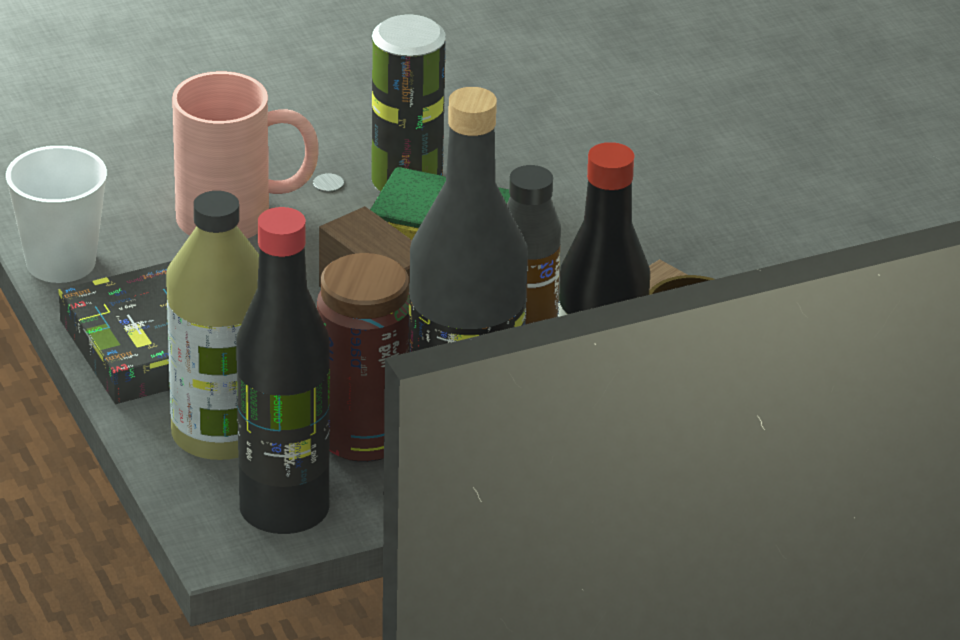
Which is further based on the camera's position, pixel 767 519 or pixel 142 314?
pixel 142 314

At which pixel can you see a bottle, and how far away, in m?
[208,326], 2.585 m

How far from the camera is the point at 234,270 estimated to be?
2.58m

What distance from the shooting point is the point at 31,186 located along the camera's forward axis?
2816 mm

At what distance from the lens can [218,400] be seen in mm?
2621

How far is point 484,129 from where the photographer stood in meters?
2.46

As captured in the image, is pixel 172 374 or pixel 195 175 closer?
pixel 172 374

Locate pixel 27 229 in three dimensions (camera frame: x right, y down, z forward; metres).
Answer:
(-0.321, -0.064, 2.785)

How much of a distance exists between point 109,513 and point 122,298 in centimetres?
123.1

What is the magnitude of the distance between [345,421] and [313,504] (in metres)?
0.07

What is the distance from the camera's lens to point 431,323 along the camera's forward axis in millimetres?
2532

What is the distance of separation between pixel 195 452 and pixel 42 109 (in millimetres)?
445

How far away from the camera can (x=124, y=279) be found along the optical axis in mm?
2768

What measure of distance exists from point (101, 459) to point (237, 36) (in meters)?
0.52

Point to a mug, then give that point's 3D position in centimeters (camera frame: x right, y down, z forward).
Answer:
(230,145), at (-17.8, -12.5, 280.6)

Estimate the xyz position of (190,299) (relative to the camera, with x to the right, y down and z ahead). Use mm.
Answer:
(-190, -13, 2577)

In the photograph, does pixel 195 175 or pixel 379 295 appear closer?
pixel 379 295

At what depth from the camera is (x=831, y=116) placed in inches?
118.44

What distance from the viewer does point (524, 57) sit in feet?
10.06
